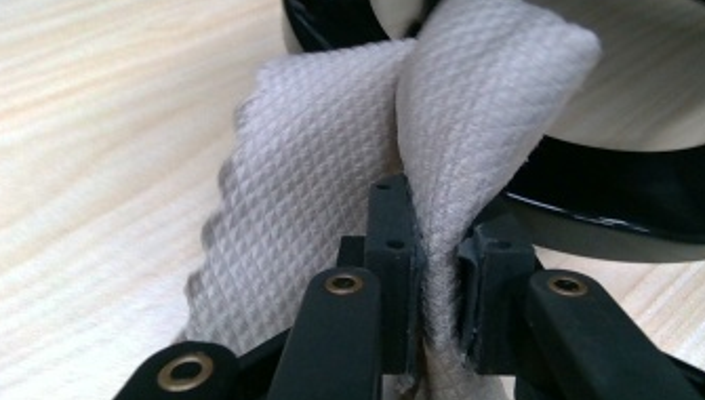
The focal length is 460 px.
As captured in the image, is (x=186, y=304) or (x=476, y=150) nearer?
(x=476, y=150)

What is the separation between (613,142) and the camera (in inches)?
6.86

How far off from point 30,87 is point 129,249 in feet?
0.284

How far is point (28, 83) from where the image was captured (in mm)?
183

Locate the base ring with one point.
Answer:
[678,203]

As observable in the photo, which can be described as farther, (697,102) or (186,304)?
(697,102)

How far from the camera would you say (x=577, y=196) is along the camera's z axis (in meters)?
0.117

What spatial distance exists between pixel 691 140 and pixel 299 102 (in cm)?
16.2

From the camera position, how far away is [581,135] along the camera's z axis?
0.576ft

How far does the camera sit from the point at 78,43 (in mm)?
196

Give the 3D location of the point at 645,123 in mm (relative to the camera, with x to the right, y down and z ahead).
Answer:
(123, -32, 181)

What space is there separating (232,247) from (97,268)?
0.051m

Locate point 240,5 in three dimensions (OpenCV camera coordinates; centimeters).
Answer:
(-5.1, -9.0, 21.4)

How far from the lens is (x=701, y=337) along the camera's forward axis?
133mm

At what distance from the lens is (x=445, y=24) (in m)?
0.097

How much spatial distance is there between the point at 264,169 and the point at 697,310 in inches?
5.58

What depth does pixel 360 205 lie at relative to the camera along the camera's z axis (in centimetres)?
12.3

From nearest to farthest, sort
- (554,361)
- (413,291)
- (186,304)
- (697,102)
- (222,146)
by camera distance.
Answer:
(554,361), (413,291), (186,304), (222,146), (697,102)
